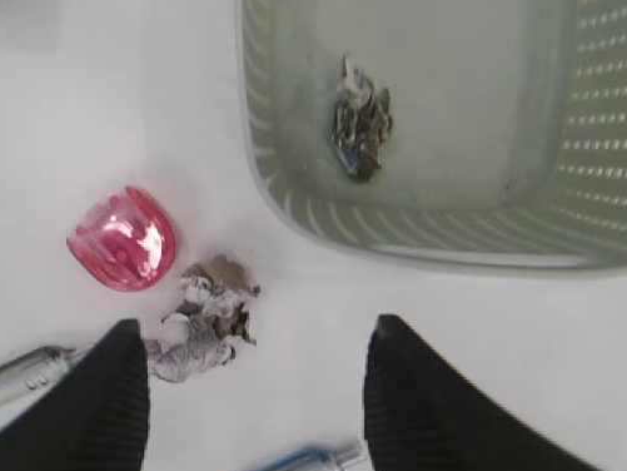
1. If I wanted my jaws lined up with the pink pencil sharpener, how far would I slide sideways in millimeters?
Left: 51 millimetres.
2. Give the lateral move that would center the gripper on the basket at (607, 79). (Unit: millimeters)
Right: 143 millimetres.
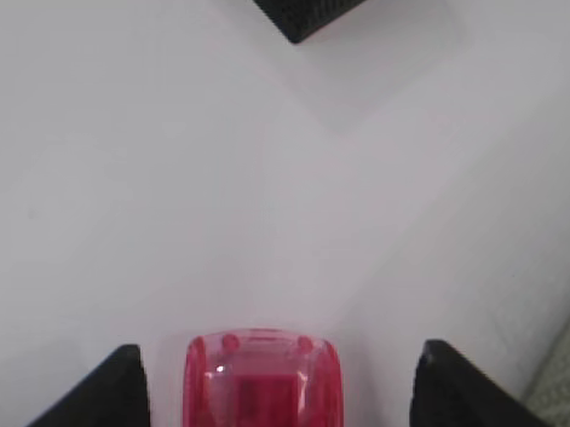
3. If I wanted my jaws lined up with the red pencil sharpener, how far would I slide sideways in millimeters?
Left: 4 millimetres.
